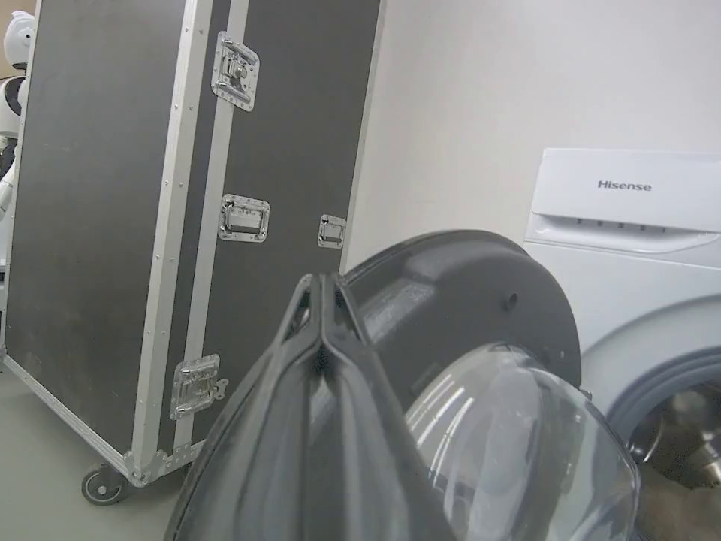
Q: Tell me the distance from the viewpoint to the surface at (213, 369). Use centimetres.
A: The depth is 81.1 cm.
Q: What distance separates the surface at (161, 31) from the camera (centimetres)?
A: It's 64.0 cm away.
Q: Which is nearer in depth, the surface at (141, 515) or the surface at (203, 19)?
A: The surface at (203, 19), I think.
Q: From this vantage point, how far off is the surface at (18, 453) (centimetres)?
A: Depth: 88.9 cm.
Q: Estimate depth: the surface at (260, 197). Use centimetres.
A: The surface at (260, 197) sits about 80.9 cm away.
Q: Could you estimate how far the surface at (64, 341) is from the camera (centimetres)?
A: Depth: 81.7 cm.
